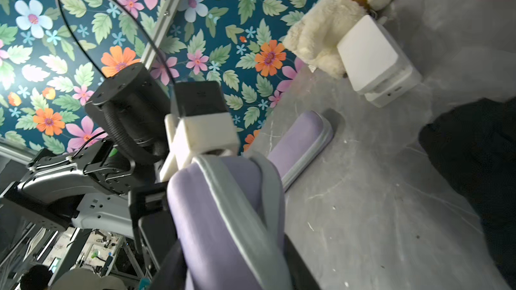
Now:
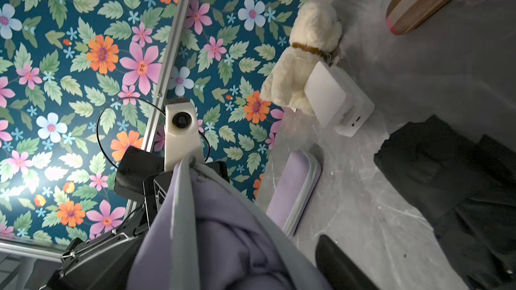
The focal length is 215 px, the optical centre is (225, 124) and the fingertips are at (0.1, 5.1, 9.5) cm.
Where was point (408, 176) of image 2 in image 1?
[467, 156]
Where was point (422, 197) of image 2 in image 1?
[482, 182]
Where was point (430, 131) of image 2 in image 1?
[510, 112]
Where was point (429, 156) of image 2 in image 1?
[507, 139]
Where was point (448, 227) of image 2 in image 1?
[511, 221]
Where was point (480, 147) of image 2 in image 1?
out of view
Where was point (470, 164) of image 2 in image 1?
out of view
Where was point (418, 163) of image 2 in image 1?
[490, 143]
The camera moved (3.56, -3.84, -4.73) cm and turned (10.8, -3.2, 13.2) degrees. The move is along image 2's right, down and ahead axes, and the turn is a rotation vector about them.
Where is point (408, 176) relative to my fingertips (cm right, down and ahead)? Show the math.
Same point in image 1: (467, 156)
Lens distortion: small
With the camera's turn undone = (467, 156) rotated by (-10.8, 3.2, -13.2) degrees = (508, 138)
Shift in x = 508 - 408 = 100 px
Pixels from centre = 508 - 225 = 283 px
Depth = (focal length × move right - pixels from centre × move ahead) / shift = (215 × 3.56 - 283 × (-4.73)) / 100 = (765.4 - (-1338.59)) / 100 = 2103.99 / 100 = 21.0 cm
Right of the camera ≈ 17.8 cm
Down from the camera ≈ 4.8 cm
From the fingertips = (right, down, depth) - fingertips = (17.8, 4.8, 21.0) - (0.1, 5.1, 9.5) = (17.7, -0.3, 11.5) cm
Would the fingertips close on that exact spot? no
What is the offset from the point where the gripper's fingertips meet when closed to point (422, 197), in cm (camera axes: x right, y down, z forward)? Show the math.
Same point in image 1: (482, 182)
Lens distortion: small
With the camera's turn undone = (482, 182) rotated by (-10.8, 3.2, -13.2) degrees = (539, 163)
Shift in x = 539 - 422 = 117 px
Pixels from centre = 539 - 225 = 314 px
Depth = (focal length × move right - pixels from centre × move ahead) / shift = (215 × 3.56 - 314 × (-4.73)) / 117 = (765.4 - (-1485.22)) / 117 = 2250.62 / 117 = 19.2 cm
Right of the camera ≈ 17.6 cm
Down from the camera ≈ 6.2 cm
From the fingertips = (right, down, depth) - fingertips = (17.6, 6.2, 19.2) - (0.1, 5.1, 9.5) = (17.5, 1.1, 9.7) cm
Would the fingertips close on that exact spot? no
